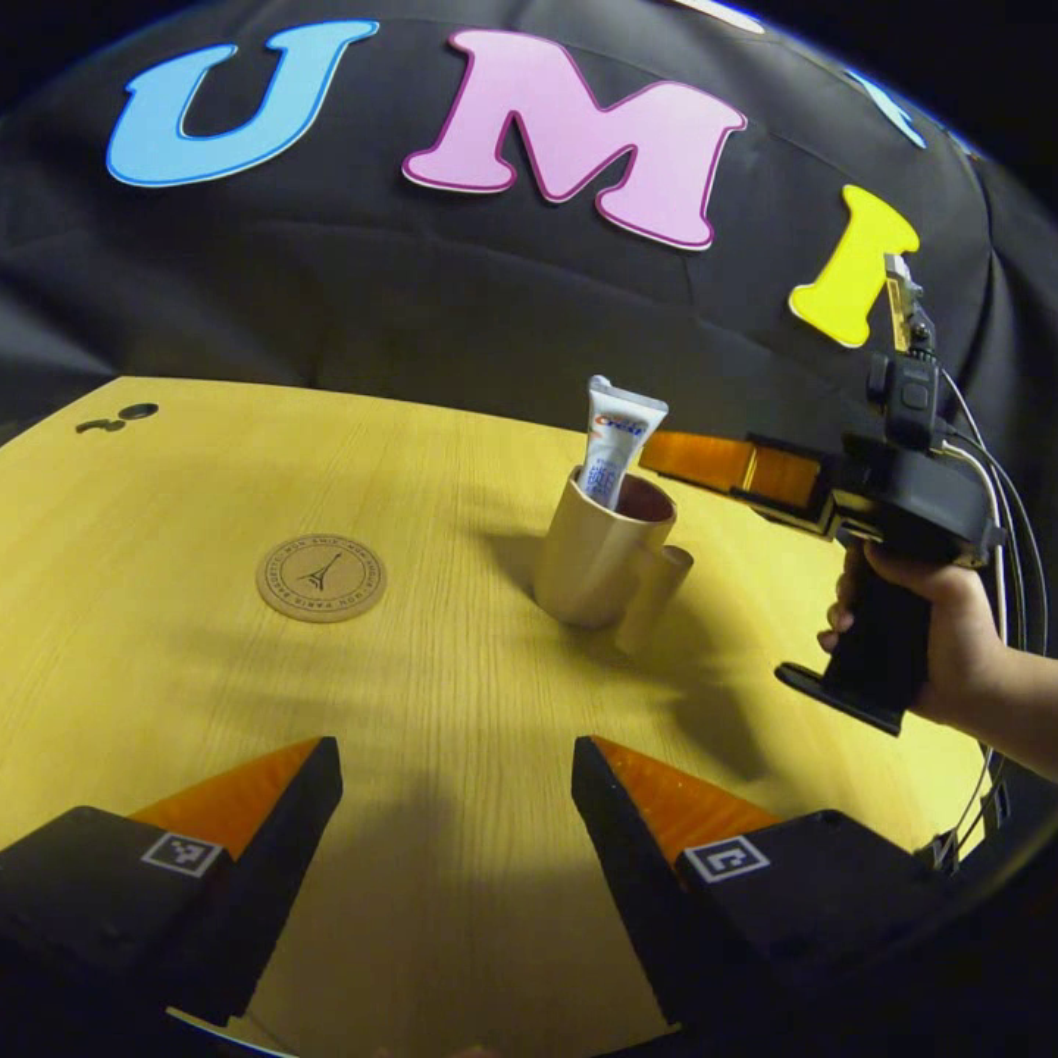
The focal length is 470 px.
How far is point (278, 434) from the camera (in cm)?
47.9
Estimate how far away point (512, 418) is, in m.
0.607
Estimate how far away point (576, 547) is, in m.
0.295
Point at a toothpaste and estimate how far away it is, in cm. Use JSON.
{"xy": [614, 443], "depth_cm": 27.5}
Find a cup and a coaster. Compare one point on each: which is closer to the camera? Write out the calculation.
Cup: pixel (603, 553), depth ≈ 28.3 cm
Coaster: pixel (321, 578), depth ≈ 31.7 cm
Compare the depths: 28.3 < 31.7
Answer: cup
